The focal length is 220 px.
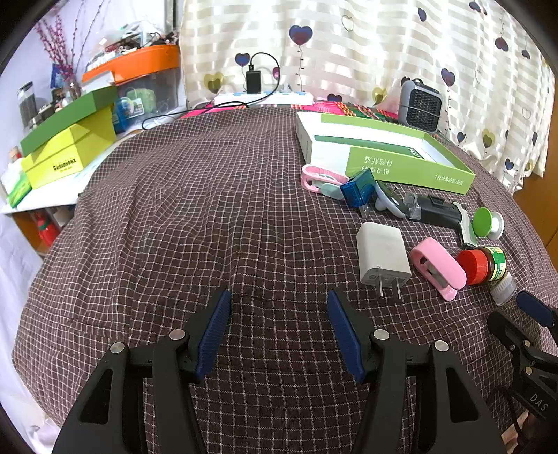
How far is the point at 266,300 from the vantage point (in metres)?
0.120

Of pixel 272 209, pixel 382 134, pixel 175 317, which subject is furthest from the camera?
pixel 382 134

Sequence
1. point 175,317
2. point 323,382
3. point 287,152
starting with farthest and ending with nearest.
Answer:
point 287,152 → point 175,317 → point 323,382

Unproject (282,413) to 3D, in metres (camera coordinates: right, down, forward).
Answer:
(0.002, 0.084, 0.078)

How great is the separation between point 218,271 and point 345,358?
0.303 ft

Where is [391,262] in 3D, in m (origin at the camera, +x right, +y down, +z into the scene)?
(0.070, 0.016, 0.119)

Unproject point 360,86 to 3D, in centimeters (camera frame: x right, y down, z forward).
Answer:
(24.3, -44.7, 48.6)

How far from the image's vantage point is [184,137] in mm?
301

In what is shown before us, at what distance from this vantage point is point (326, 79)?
1.592ft

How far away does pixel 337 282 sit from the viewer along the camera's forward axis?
0.130 metres

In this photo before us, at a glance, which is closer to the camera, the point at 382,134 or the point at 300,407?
the point at 300,407

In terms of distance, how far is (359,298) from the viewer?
0.399 feet

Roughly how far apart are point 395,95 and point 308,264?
2.156 feet

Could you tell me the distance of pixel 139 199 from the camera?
18.0 centimetres

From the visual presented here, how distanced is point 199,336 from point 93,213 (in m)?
0.210

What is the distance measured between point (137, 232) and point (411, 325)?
0.699 feet

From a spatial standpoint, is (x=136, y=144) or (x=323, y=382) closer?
(x=323, y=382)

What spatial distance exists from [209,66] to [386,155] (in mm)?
581

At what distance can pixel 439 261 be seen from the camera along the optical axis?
0.114 meters

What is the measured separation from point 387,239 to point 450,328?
7.9cm

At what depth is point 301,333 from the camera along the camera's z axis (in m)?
0.108

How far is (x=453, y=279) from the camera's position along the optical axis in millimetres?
104
